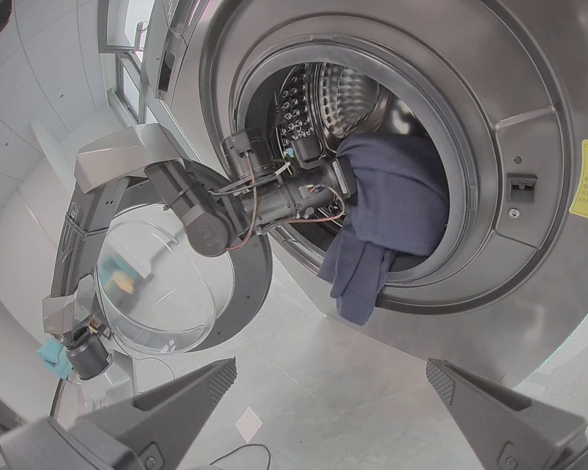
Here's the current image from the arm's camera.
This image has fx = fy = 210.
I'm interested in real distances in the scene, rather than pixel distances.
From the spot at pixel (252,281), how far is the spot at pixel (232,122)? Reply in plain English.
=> I'd say 30.1 centimetres.
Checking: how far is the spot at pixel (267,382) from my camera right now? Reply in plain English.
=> Around 57.4 centimetres.
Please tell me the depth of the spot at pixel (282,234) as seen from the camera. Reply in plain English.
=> I'd say 43.9 centimetres.
